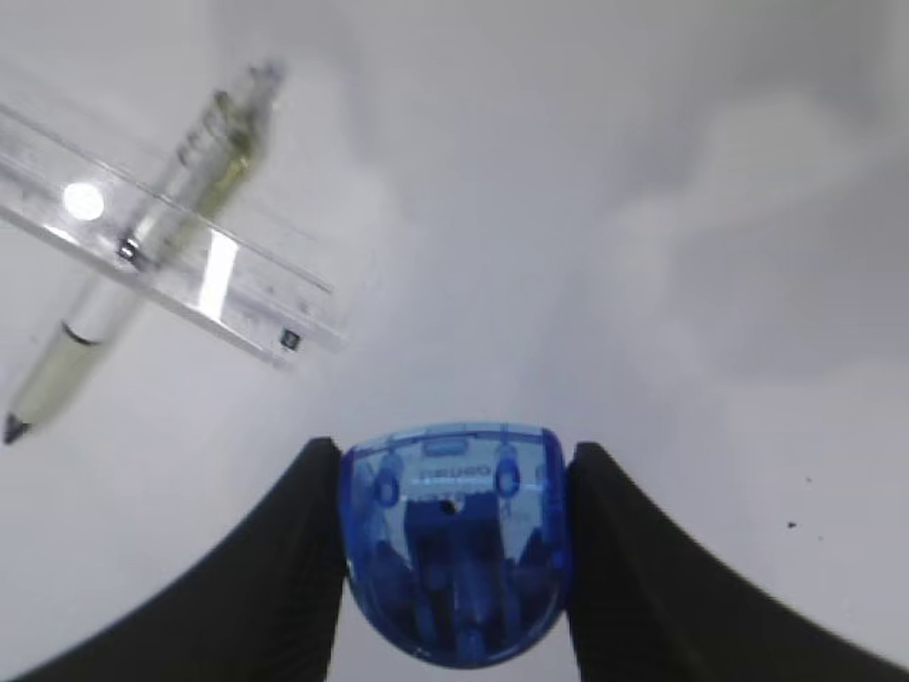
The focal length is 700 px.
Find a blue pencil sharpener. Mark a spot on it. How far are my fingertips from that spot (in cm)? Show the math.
Where the fingertips would meet: pixel (450, 460), depth ≈ 12.1 cm
Blue pencil sharpener: pixel (452, 507), depth ≈ 10.7 cm
Forward = object depth - fingertip depth = 10.7 - 12.1 = -1.4 cm
Right of the fingertips ≈ 0.0 cm
Down from the fingertips ≈ 0.4 cm
Total distance = sqrt(forward^2 + right^2 + down^2) = sqrt((-1.4)^2 + 0.0^2 + 0.4^2) = 1.5 cm
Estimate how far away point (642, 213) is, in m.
0.18
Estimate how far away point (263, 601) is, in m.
0.07
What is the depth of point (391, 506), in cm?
10.7
